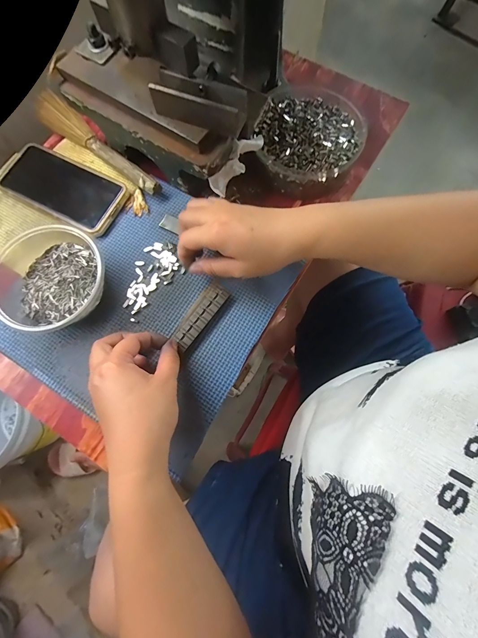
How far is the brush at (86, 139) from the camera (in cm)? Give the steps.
Edge pixels: (38, 98), (148, 207)
True span across the line of sight ≈ 19.9 cm
Span in pixels = √((148 − 38)² + (207 − 98)²) = 155 px
Focal length ≈ 290 px
Distance from the camera = focal length × true span / span in pixels = 290 × 19.9 / 155 = 37.2 cm
